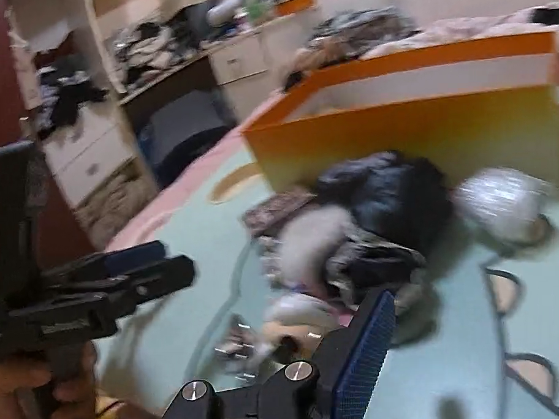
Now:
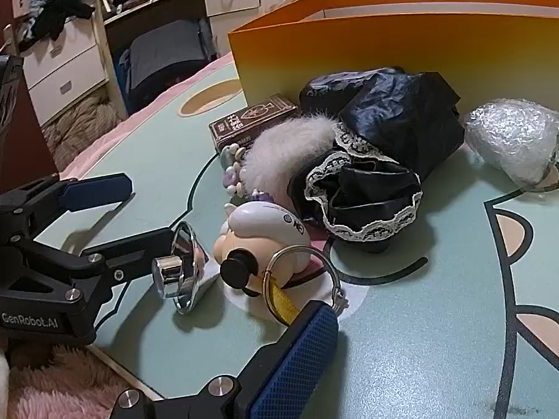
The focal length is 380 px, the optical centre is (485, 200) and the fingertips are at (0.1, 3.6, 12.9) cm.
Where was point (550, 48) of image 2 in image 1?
[522, 111]
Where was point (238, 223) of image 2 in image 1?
[281, 315]
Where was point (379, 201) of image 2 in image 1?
[389, 282]
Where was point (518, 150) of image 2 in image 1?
[501, 218]
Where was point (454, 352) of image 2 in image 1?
[459, 397]
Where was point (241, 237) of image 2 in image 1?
[284, 325]
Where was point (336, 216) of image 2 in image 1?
[356, 297]
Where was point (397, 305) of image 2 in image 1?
[413, 363]
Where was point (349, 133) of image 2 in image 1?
[358, 227]
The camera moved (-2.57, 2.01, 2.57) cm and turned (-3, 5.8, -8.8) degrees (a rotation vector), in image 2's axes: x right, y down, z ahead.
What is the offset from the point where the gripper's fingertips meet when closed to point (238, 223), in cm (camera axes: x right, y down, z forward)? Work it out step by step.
Same point in image 1: (281, 315)
Lens distortion: too large to triangulate
Depth ≈ 11.0 cm
Right of the camera ≈ -8.5 cm
Down from the camera ≈ 0.8 cm
Offset = (right, down, depth) - fingertips = (-8.5, 0.8, 11.0) - (0.1, 3.6, 12.9) = (-8.6, -2.8, -1.9) cm
If I closed now, would that point be between the fingertips? no
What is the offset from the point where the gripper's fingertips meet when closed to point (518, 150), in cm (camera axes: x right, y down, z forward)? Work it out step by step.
Same point in image 1: (501, 218)
Lens distortion: small
With the camera's turn undone = (501, 218) rotated by (3, -5.8, 8.8) degrees = (461, 197)
Disparity in x = 461 - 518 = -57 px
Pixels from centre = 461 - 485 = -24 px
Depth = (focal length · move right - pixels from centre · move ahead) / disparity = (380 · (-2.57) - (-24) · 2.57) / (-57) = (-976.6 - (-61.68)) / (-57) = -914.92 / (-57) = 16.1 cm
Right of the camera = (x - centre x) · depth / focal length = (518 - 485) · 16.1 / 380 = 1.4 cm
Down from the camera = (y - centre y) · depth / focal length = (150 - 200) · 16.1 / 380 = -2.1 cm
Offset = (right, down, depth) - fingertips = (1.4, -2.1, 16.1) - (0.1, 3.6, 12.9) = (1.3, -5.7, 3.2) cm
If I closed now, would that point be between the fingertips? no
